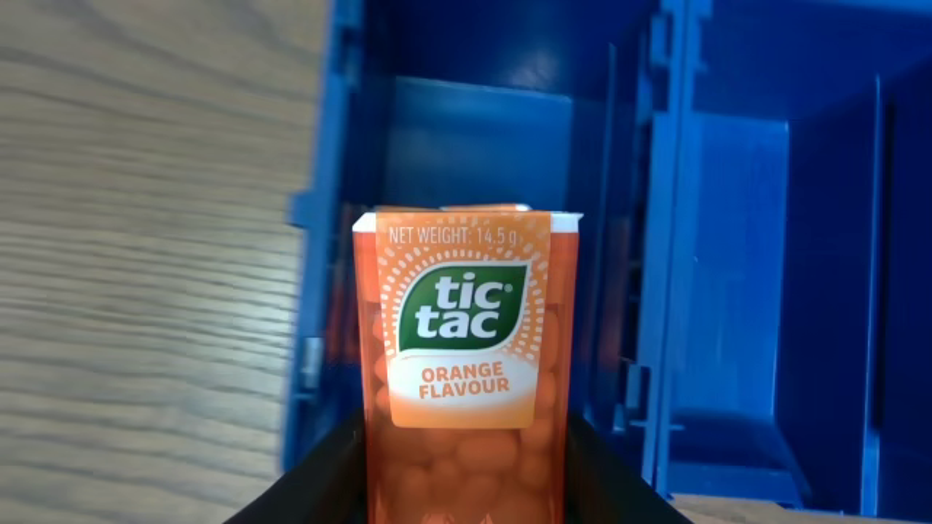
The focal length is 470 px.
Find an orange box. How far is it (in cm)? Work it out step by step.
Position in the image: (463, 270)
Edges: (363, 366), (568, 366)
Apparent span = 568 - 363 = 205 px
Real span ≈ 3.7 cm
Depth = focal length · real span / apparent span = 470 · 3.7 / 205 = 8.5 cm
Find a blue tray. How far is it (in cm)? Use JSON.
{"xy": [714, 122], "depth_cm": 21.8}
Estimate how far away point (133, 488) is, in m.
0.195
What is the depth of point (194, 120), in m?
0.206
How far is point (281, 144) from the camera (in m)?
0.208
